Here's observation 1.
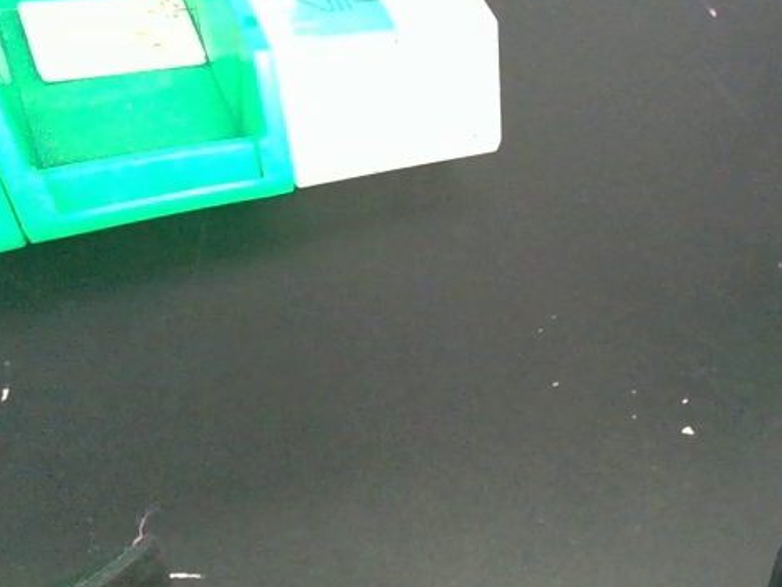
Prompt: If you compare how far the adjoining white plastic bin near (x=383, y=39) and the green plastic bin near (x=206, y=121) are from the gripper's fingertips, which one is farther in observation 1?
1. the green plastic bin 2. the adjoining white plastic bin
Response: 2.

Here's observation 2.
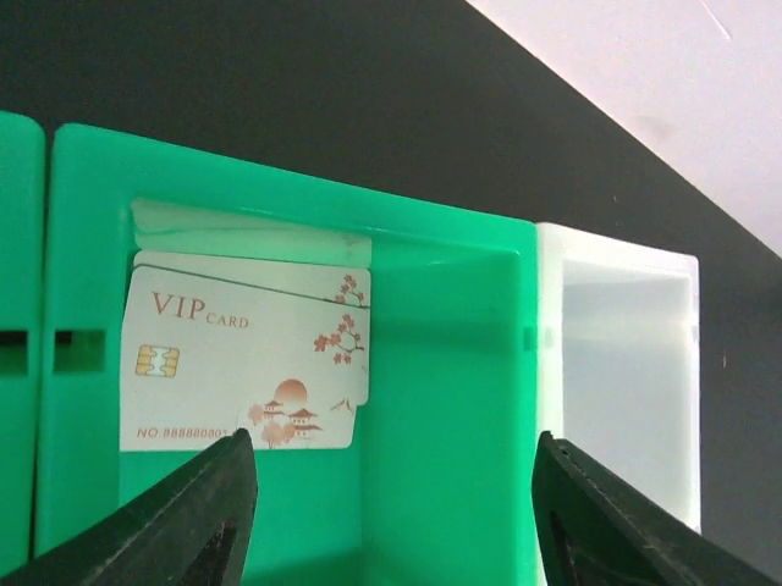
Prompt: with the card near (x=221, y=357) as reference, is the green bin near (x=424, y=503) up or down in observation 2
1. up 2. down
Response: 2.

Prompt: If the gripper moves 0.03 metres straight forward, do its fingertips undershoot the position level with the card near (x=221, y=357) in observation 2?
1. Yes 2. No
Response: 1.

